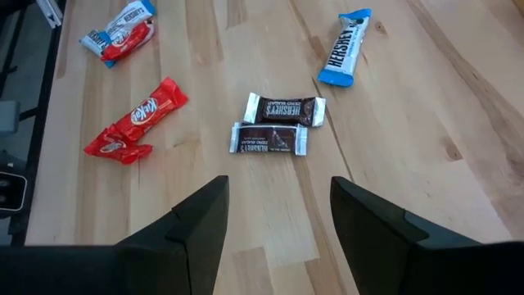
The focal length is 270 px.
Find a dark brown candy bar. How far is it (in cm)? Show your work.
Pixel: (303, 111)
Endpoints: (246, 108), (324, 113)
Apparent size = sqrt((324 - 246)^2 + (113 - 108)^2) = 78 px
True size: about 7.8 cm
Distance = focal length * true size / apparent size = 270 * 7.8 / 78 = 27.0 cm
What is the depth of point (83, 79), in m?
0.38
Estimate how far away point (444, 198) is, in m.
0.20
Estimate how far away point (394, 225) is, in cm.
6.8
